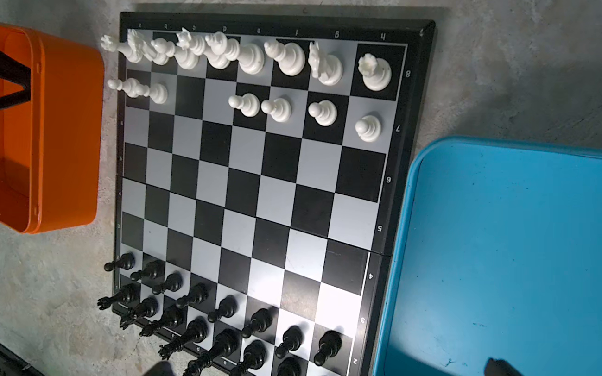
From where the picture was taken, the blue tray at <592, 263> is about 166 mm away.
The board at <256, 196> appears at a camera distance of 254 mm.
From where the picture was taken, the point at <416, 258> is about 212 mm away.
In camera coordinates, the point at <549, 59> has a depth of 172 mm.
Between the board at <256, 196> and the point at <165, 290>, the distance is 123 mm.
